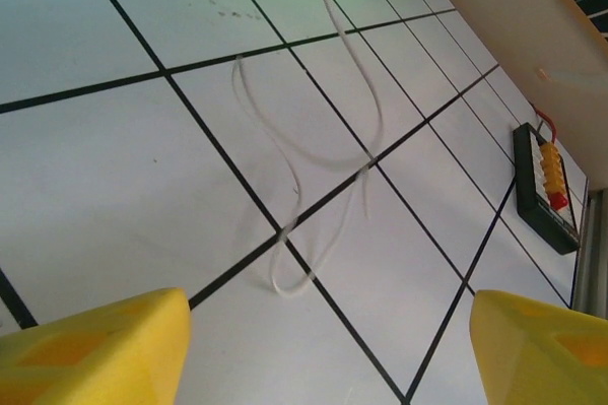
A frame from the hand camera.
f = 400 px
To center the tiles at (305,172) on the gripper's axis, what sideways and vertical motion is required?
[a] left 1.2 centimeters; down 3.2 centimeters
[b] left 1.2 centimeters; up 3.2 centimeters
a
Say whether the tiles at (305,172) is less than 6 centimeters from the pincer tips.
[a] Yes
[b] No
b
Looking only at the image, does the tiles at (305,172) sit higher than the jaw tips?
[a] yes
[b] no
a
